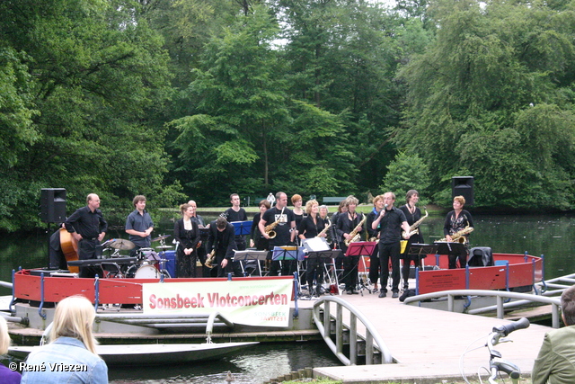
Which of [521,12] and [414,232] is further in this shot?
[521,12]

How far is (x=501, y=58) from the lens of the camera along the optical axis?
4809cm

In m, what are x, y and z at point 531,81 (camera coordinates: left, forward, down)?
(-17.33, 47.84, -7.85)

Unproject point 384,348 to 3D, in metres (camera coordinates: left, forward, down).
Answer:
(-1.17, 8.06, 1.87)

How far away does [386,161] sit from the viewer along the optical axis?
205ft

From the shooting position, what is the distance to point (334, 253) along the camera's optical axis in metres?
12.6

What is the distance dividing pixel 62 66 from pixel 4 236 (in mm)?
9772

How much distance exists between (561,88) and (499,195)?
9.82 m

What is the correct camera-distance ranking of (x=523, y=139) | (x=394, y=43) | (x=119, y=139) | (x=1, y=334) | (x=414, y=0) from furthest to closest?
(x=414, y=0), (x=394, y=43), (x=523, y=139), (x=119, y=139), (x=1, y=334)

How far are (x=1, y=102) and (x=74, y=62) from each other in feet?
25.8

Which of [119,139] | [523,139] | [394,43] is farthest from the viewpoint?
[394,43]

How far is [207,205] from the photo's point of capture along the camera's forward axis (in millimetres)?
55312

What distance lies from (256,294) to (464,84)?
42.1m

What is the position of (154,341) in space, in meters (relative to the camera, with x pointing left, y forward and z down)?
(2.30, 11.62, 2.57)

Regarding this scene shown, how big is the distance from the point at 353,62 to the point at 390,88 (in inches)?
166

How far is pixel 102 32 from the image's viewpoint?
34250 millimetres

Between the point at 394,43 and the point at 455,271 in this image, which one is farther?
the point at 394,43

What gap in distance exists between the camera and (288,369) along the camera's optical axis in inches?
405

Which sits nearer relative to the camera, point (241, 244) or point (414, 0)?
point (241, 244)

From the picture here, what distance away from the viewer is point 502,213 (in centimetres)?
5156

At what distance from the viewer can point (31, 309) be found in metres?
12.3

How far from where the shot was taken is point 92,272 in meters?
13.0

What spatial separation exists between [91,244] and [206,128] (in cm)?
4112
